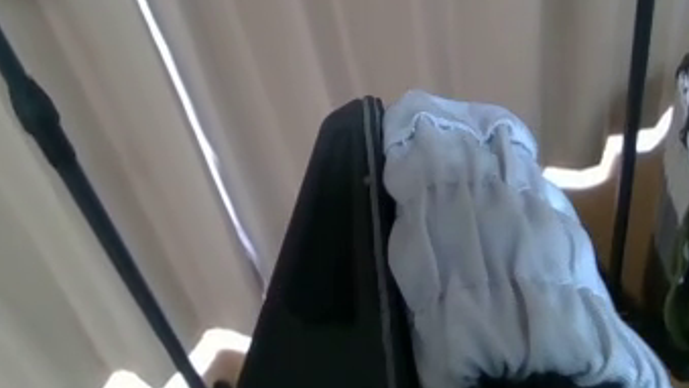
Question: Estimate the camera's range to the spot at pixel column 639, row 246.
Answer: Roughly 131.2 centimetres.

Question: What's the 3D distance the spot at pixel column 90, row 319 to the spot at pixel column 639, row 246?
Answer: 103.9 centimetres or so.

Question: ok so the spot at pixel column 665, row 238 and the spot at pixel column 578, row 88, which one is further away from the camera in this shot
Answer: The spot at pixel column 578, row 88, I'd say.

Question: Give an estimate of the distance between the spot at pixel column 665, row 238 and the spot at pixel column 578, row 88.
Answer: Around 33.8 centimetres, point to point.

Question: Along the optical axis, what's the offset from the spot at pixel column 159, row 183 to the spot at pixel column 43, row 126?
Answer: Roughly -47.0 centimetres.

